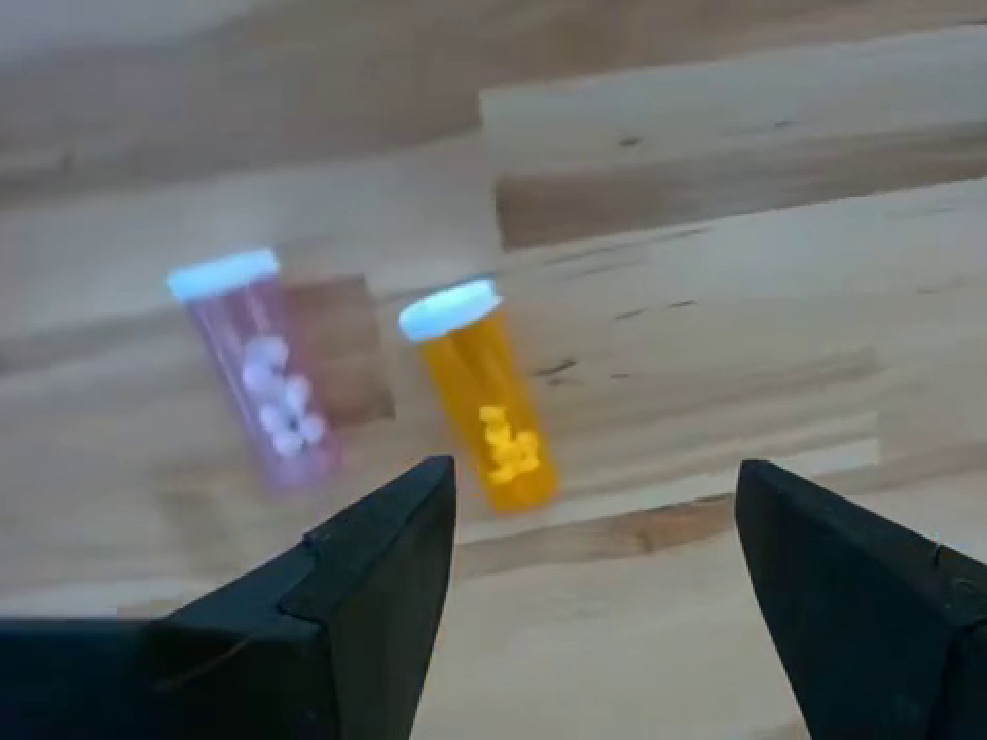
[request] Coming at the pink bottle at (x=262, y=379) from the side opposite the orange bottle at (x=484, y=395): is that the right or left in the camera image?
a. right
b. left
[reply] b. left
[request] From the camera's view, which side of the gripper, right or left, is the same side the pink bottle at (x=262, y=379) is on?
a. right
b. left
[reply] b. left
